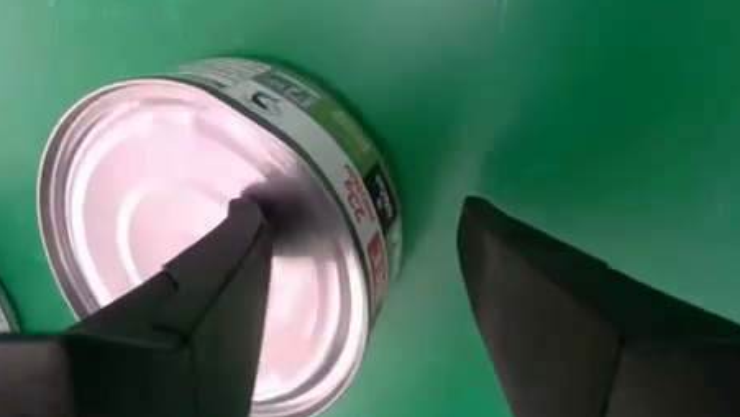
> Where should a highlight box go to cover the silver-topped can at (150, 189), right or left?
left
> From the wrist camera's view, on which side of the gripper, left or right, could another object sit without sharing the silver-topped can at (150, 189)'s side?
right
